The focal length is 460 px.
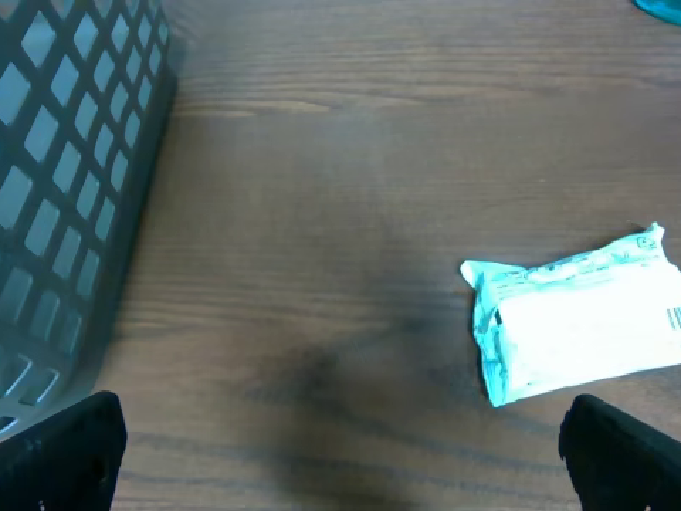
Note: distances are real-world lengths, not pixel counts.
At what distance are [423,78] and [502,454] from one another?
0.283 metres

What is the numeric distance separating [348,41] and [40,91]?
0.272 m

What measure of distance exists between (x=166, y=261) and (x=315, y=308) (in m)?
0.109

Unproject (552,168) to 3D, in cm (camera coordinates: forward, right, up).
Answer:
(31.6, 14.6, 6.0)

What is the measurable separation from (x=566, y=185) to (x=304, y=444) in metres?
0.235

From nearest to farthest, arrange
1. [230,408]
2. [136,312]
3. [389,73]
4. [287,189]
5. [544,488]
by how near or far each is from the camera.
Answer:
[544,488] < [230,408] < [136,312] < [287,189] < [389,73]

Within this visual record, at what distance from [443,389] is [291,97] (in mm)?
257

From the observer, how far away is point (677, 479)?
0.211 ft

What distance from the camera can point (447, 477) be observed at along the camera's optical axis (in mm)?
230

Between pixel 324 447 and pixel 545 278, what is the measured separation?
151 mm

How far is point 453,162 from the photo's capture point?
12.87 inches

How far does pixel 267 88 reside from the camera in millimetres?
385

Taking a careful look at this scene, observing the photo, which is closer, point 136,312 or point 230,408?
point 230,408

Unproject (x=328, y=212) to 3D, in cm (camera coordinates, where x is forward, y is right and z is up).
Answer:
(31.6, -0.8, 3.0)

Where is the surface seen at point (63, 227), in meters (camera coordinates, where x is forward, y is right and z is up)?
(0.226, -0.137, 0.014)

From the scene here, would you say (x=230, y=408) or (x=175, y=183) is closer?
(x=230, y=408)

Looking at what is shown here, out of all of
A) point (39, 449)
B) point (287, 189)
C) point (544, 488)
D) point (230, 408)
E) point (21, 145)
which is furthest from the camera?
point (287, 189)

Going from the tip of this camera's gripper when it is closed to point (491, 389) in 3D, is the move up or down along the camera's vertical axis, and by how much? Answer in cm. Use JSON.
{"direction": "down", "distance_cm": 3.7}

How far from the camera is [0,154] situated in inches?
7.12

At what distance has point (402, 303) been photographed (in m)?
0.278

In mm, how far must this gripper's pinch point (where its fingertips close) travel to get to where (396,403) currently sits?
165

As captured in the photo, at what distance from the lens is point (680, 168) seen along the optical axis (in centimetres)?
30.6

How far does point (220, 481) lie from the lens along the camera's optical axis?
0.785ft

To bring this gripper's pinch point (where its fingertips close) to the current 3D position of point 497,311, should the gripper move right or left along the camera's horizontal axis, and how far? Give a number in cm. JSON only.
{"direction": "right", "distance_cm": 8.5}

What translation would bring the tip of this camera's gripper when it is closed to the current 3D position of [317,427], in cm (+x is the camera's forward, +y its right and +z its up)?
(15.3, -1.2, -5.9)

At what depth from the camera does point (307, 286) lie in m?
0.290

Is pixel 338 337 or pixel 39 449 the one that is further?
pixel 338 337
